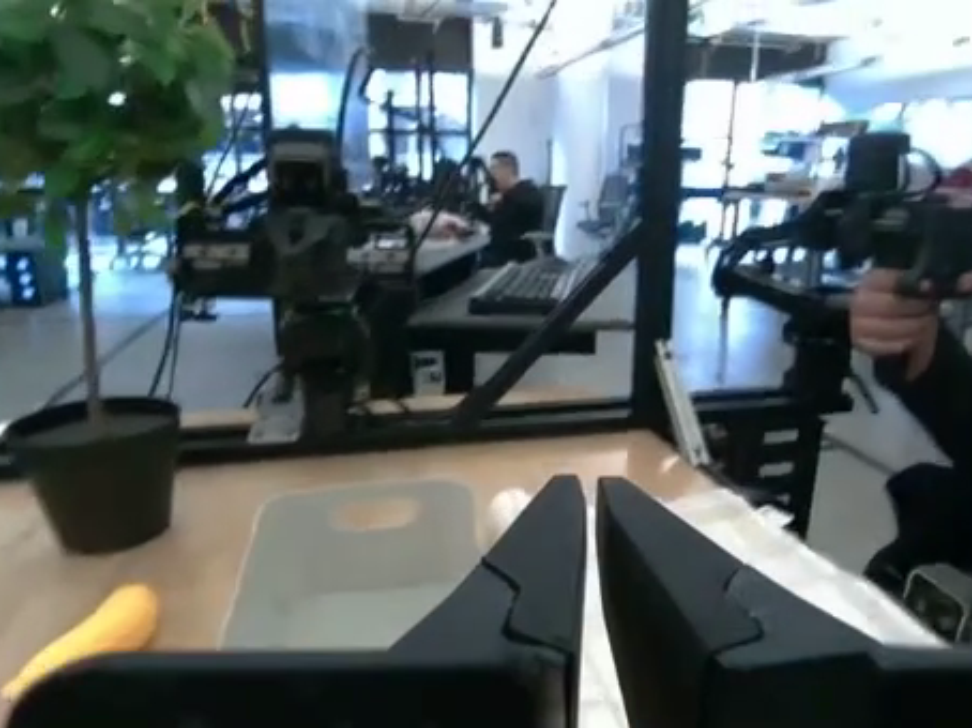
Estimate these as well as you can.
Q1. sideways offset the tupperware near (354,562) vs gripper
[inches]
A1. Left: 5.1 inches.

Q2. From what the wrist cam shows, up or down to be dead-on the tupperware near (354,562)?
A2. Down.

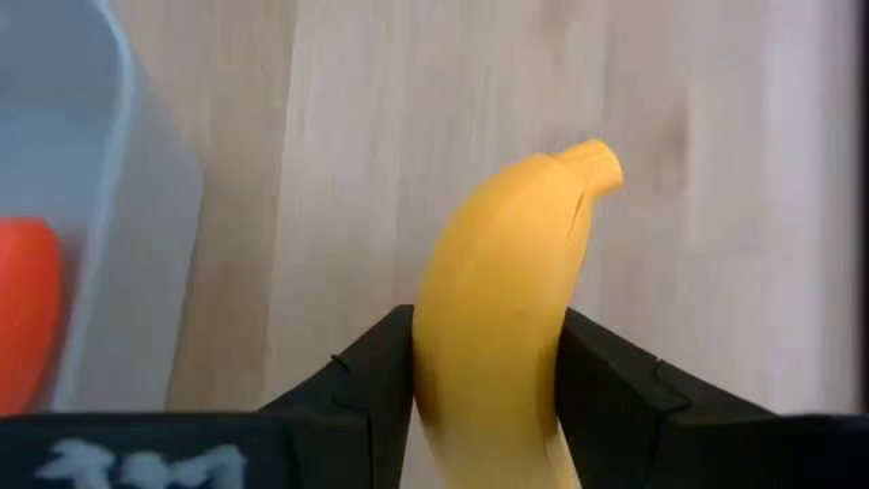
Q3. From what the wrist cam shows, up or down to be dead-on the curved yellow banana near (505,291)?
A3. Up.

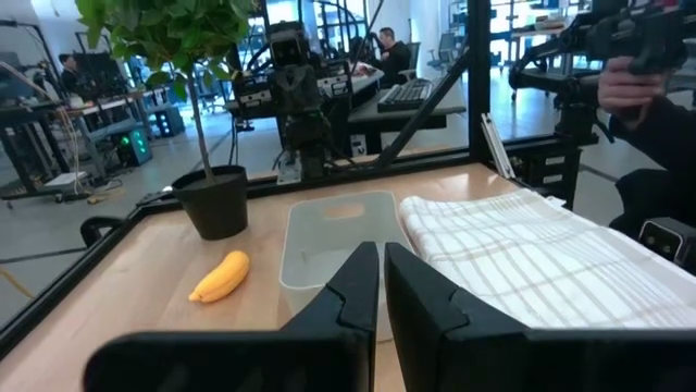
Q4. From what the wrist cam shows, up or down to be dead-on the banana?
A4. Down.

